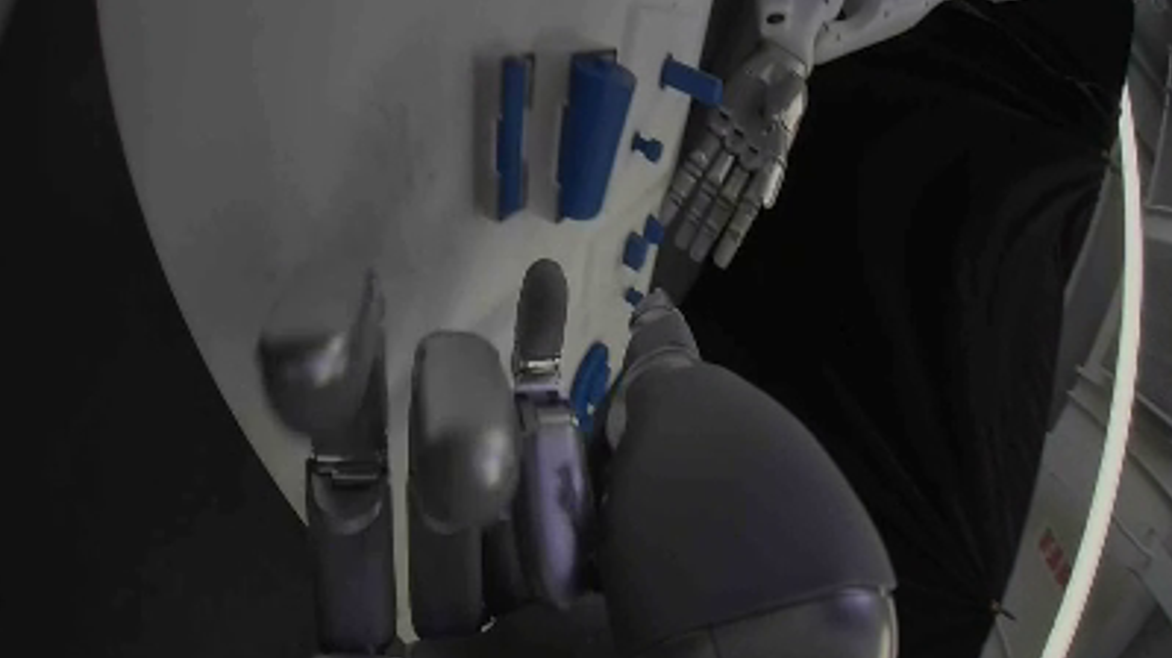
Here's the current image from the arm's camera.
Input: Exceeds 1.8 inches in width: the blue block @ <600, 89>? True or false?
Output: False.
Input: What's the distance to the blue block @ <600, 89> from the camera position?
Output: 6.5 inches.
